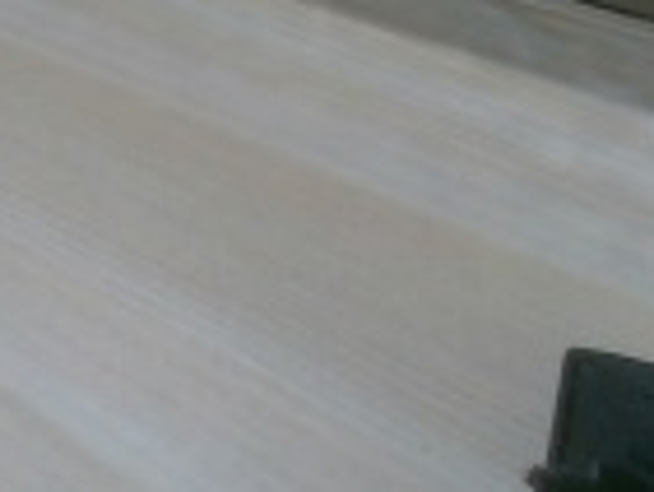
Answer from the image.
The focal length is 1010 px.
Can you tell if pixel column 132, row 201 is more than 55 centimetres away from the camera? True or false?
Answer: False
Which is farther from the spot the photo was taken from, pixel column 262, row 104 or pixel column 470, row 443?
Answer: pixel column 262, row 104
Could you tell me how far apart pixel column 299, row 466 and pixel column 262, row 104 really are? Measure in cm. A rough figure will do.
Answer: 10
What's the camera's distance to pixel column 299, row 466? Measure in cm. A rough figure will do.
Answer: 17
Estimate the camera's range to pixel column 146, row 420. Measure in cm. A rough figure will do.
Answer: 18
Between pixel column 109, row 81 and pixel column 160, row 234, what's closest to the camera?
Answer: pixel column 160, row 234
